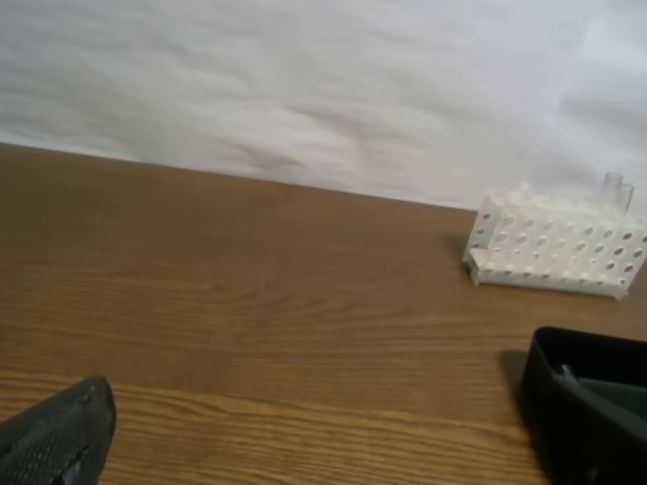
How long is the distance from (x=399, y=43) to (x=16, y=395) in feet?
1.727

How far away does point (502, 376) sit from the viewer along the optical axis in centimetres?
36.1

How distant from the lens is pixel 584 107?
574 millimetres

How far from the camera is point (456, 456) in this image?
0.951 feet

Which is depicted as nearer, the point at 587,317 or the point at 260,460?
the point at 260,460

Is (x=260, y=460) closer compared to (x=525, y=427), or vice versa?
(x=260, y=460)

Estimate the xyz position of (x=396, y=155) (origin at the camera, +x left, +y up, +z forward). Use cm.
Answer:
(-10.4, 12.2, 61.6)

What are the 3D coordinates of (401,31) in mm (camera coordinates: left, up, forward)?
(-96, 260, 537)

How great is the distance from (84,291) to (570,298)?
0.493 m

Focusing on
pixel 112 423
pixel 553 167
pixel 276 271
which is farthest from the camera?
pixel 553 167

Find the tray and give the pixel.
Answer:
[635,403]

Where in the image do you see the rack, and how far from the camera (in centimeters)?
(558, 241), 45.9 centimeters

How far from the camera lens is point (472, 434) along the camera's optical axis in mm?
306

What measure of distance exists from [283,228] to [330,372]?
8.90 inches

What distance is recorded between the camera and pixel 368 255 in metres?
0.498

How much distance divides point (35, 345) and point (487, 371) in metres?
0.354

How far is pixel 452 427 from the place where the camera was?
0.309m

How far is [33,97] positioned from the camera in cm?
59.1

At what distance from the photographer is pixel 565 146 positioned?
0.600 meters
